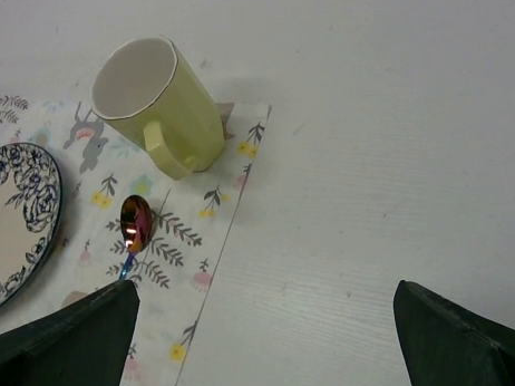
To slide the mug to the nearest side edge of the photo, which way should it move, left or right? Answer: Left
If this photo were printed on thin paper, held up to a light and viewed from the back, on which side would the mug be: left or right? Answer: Right
